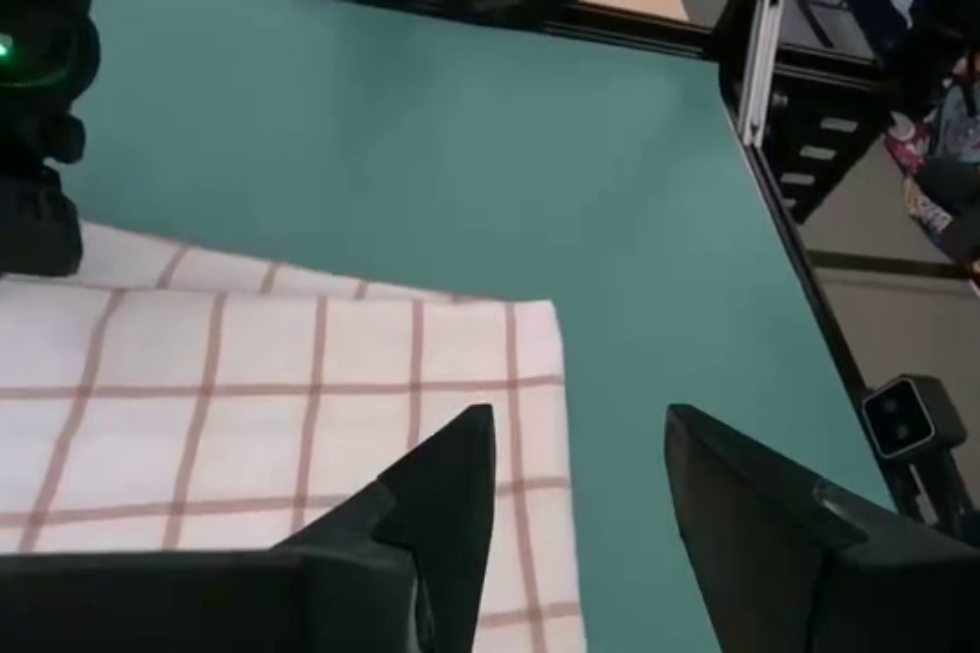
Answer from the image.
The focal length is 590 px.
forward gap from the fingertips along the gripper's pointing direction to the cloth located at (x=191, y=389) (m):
0.179
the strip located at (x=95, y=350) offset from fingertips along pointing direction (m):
0.185
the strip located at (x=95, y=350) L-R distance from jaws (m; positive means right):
-0.236
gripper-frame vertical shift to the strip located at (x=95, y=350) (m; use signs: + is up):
-0.057
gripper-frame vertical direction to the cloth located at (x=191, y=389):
down
